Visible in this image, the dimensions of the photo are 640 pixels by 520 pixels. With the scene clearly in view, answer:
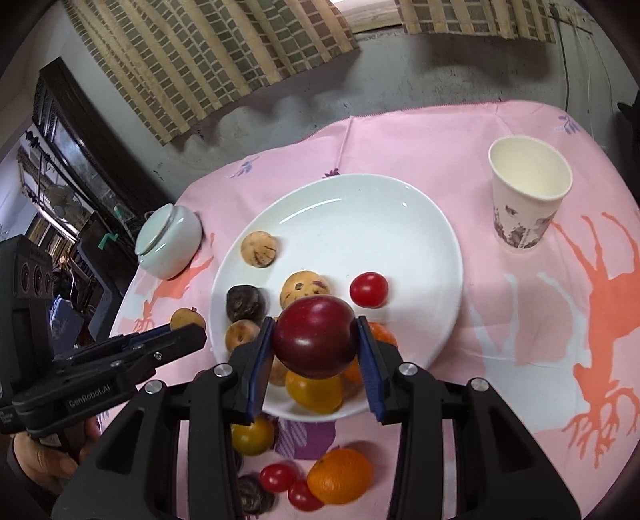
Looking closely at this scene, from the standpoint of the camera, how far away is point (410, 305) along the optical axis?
19.2 centimetres

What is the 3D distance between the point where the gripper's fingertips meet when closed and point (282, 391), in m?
0.100

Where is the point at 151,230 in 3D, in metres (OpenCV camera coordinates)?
(-0.278, -0.053, 0.343)

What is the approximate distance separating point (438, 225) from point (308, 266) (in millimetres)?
138

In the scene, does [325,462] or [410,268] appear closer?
[325,462]

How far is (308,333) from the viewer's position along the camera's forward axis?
99 mm

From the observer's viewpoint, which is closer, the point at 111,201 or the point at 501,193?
the point at 501,193

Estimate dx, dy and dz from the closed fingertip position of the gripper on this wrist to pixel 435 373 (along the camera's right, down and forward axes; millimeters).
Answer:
(89, 48, 29)

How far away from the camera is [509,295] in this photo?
6.04 inches

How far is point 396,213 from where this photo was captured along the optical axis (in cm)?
23.5

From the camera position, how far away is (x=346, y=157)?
1.070 feet

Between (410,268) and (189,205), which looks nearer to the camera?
(410,268)

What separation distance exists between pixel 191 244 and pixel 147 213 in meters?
1.006

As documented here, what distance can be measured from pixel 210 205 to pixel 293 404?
1.274 feet

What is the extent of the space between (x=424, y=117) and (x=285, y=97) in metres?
0.631

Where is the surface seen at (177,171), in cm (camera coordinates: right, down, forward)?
(-76.4, -49.3, 112.2)

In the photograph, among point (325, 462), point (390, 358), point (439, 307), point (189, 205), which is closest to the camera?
point (390, 358)

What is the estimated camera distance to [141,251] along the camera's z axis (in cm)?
33.6

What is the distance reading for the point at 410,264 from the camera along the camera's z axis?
21.1cm

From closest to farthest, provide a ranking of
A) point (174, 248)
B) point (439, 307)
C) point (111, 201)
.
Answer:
point (439, 307)
point (174, 248)
point (111, 201)

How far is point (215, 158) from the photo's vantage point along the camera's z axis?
1025 millimetres

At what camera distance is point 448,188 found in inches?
9.06

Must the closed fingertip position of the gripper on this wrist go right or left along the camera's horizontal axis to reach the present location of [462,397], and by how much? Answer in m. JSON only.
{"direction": "right", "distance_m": 0.048}

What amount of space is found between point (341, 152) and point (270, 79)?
418 mm

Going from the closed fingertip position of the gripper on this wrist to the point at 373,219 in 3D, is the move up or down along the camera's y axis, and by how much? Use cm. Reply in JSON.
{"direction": "up", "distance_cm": 8.1}

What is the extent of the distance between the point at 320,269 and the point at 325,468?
187 mm

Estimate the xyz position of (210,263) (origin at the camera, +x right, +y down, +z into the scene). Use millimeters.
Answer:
(-164, 3, 352)
